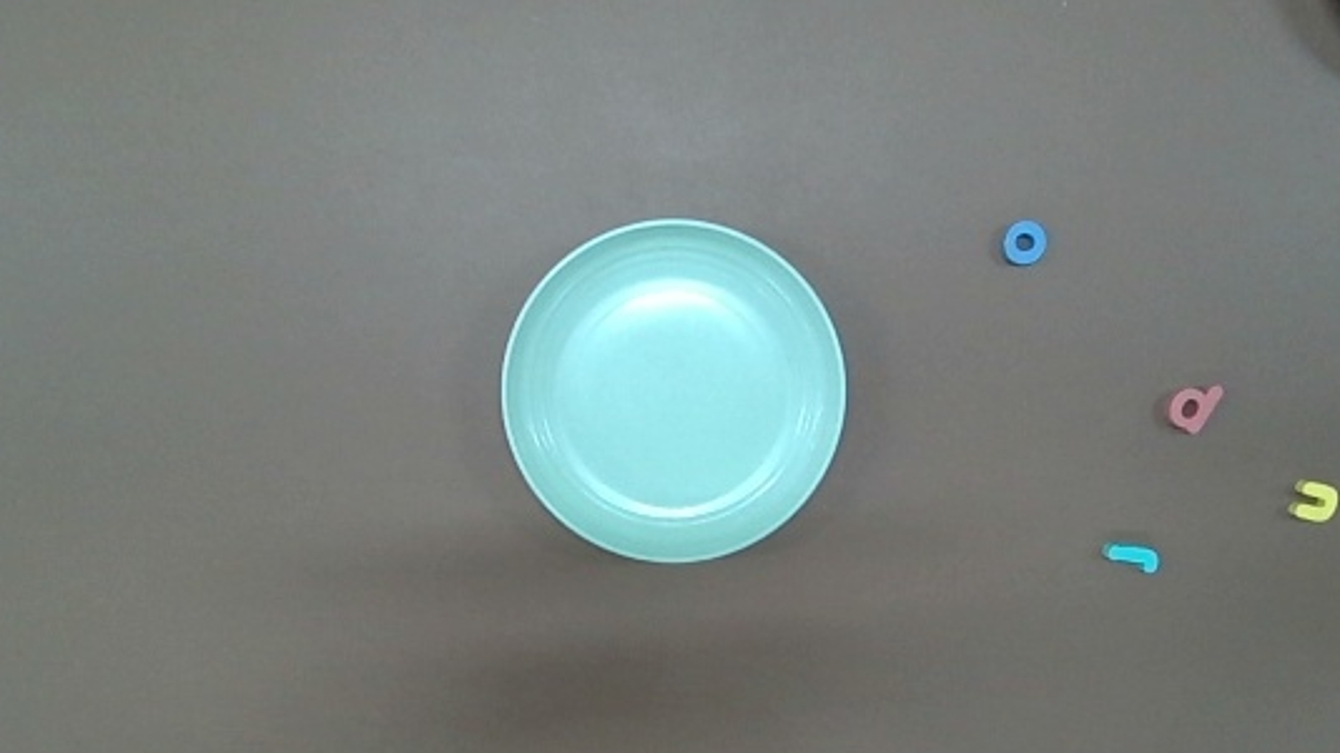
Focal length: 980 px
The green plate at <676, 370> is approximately 20cm in width.
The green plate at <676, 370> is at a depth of 58cm.
